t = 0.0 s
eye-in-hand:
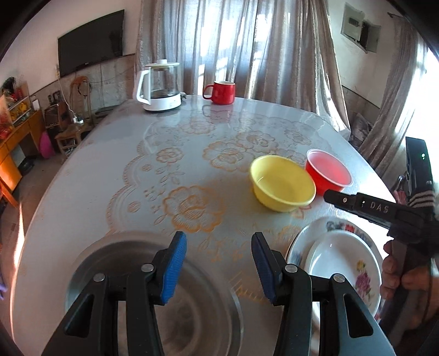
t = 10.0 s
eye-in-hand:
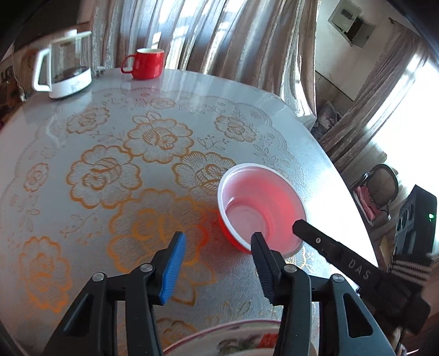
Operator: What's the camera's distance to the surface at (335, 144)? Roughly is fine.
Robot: 1781 mm
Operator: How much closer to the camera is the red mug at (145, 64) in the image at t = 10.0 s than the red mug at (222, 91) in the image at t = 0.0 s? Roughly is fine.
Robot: 215 mm
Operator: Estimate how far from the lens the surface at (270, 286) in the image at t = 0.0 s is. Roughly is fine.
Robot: 70 mm
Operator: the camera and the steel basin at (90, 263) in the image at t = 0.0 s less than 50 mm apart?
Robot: no
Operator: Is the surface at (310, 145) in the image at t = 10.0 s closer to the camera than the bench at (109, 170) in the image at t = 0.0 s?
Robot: no
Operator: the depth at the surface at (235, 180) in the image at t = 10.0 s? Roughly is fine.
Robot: 190 mm
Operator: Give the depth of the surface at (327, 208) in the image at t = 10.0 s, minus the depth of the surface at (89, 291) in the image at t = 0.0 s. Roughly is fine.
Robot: 246 mm
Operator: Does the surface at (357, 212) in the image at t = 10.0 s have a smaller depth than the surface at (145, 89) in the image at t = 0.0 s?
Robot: yes
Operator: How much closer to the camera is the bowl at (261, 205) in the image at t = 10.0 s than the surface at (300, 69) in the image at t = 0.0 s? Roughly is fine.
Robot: 962 mm
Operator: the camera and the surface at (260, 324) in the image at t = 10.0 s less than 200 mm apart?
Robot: yes
